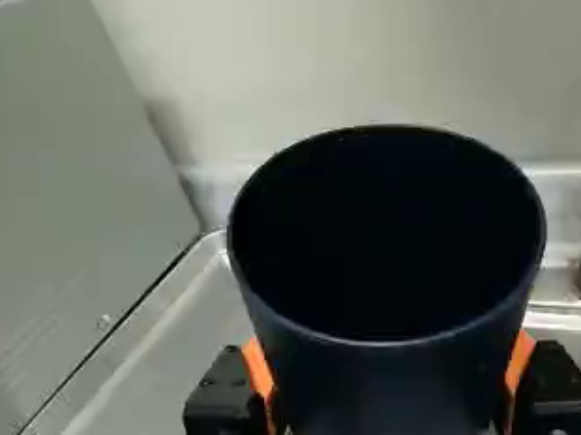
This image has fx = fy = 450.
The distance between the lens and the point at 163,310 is twenty-two inches.
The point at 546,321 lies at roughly fifteen inches from the camera.
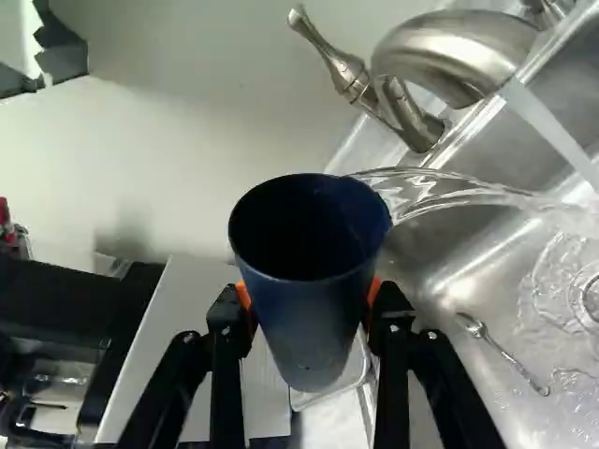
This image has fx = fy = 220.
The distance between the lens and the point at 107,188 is nineteen inches.
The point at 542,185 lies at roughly fourteen inches from the camera.
